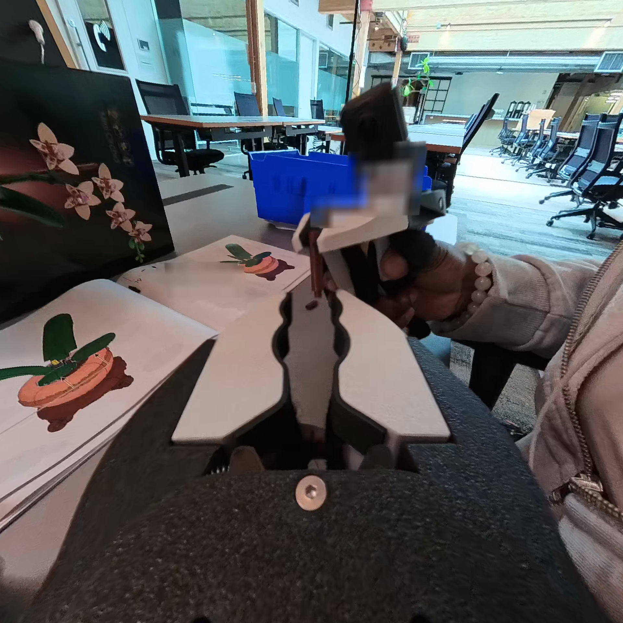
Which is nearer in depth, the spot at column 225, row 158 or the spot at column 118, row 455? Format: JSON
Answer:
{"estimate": "spot at column 118, row 455"}
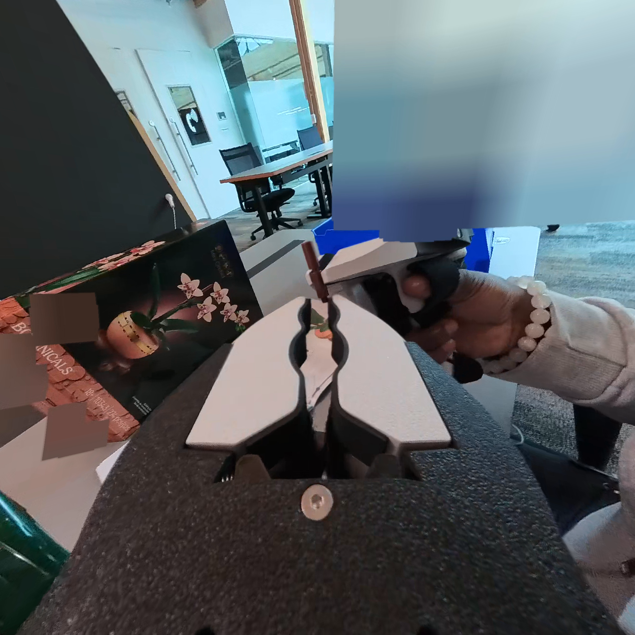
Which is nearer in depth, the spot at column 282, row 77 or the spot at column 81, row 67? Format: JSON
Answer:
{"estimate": "spot at column 81, row 67"}
